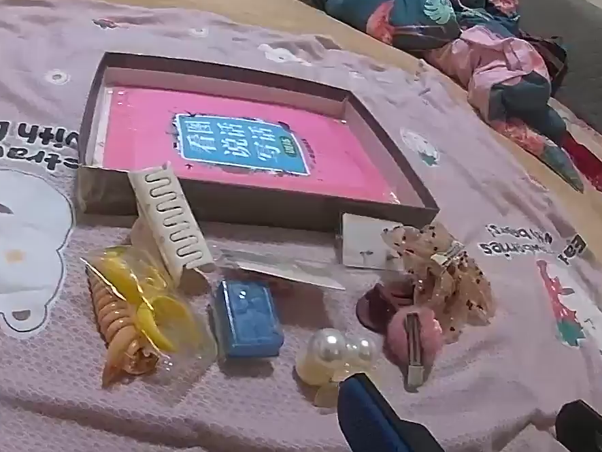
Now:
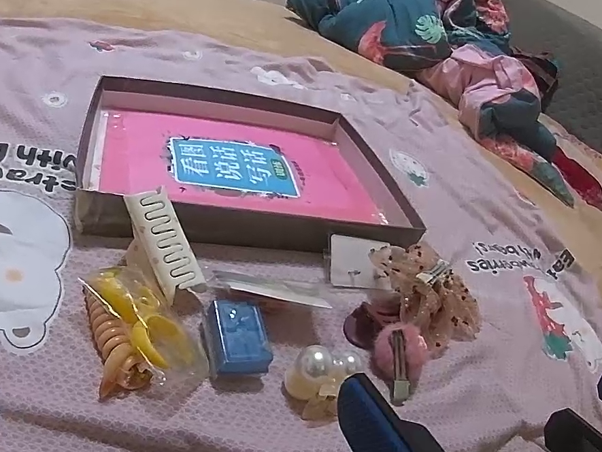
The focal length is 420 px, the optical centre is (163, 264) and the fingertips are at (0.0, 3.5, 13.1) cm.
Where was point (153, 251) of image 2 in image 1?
[159, 229]
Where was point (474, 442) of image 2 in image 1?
[489, 431]
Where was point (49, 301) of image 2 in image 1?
[50, 283]
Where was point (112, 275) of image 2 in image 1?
[116, 254]
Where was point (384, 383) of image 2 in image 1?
[398, 369]
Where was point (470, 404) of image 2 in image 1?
[484, 391]
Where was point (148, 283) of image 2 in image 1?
[154, 263]
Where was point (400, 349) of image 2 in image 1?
[414, 333]
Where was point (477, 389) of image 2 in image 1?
[492, 375]
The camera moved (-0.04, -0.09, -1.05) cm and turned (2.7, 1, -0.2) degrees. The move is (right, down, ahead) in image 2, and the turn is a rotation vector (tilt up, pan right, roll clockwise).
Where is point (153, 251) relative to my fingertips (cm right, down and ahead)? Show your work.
In image 1: (159, 229)
Lens distortion: small
Without the rotation = (159, 229) rotated by (-2.7, -1, 0.2) degrees = (152, 249)
Parallax in y = 249 − 251 = -2 px, too small to triangulate
Depth ≈ 25.4 cm
Right of the camera = (x − centre x) × depth / focal length = (153 − 163) × 25.4 / 420 = -0.6 cm
Down from the camera = (y − centre y) × depth / focal length = (251 − 264) × 25.4 / 420 = -0.8 cm
From the fingertips = (right, down, depth) − fingertips = (-0.6, -0.8, 25.4) − (0.0, 3.5, 13.1) = (-0.6, -4.3, 12.3) cm
Between the fingers? no
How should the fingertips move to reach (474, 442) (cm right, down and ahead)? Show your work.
In image 1: (489, 431)
Lens distortion: too large to triangulate
Depth ≈ 19.9 cm
Right of the camera ≈ 20.3 cm
Down from the camera ≈ 11.6 cm
From the fingertips = (right, down, depth) − fingertips = (20.3, 11.6, 19.9) − (0.0, 3.5, 13.1) = (20.3, 8.1, 6.8) cm
Between the fingers? no
